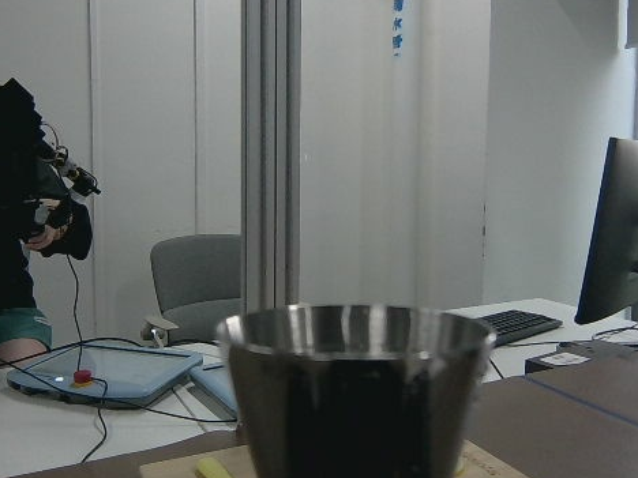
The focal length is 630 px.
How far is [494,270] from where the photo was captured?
261.5 cm

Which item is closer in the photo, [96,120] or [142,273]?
[96,120]

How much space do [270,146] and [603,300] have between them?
0.74 meters

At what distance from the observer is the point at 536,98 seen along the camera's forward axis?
2645 millimetres

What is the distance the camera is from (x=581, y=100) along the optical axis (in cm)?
278.1

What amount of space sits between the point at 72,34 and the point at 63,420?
5.890ft

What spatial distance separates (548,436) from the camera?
73.6cm

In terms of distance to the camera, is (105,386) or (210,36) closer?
(105,386)

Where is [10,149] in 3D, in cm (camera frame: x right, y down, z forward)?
(-55.8, -16.3, 112.0)

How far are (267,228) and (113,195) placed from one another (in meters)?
1.96

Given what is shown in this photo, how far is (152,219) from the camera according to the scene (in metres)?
2.58

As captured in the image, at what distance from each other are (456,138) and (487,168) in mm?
203

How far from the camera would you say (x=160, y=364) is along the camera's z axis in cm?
118.3

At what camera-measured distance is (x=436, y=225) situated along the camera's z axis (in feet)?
9.08

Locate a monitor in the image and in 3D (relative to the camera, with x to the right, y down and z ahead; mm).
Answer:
(627, 230), at (550, -15, 1153)

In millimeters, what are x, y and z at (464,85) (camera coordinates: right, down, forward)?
(594, -632, 2600)

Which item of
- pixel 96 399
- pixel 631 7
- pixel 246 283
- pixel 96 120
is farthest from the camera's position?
pixel 631 7

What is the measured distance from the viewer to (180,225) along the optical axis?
264.8cm
